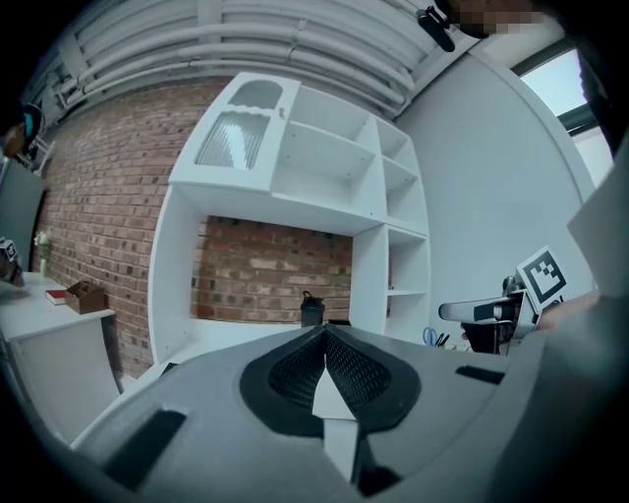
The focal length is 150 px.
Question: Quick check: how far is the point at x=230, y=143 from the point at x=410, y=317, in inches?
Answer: 38.5 inches

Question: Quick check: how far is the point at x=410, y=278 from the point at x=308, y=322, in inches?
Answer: 20.6 inches

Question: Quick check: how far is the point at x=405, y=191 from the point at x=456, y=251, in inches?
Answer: 19.0 inches

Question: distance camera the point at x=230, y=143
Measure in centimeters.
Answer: 34.4 centimeters

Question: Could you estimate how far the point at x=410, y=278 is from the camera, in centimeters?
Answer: 65.3 centimeters

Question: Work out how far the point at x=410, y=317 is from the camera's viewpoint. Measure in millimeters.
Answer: 608 millimeters

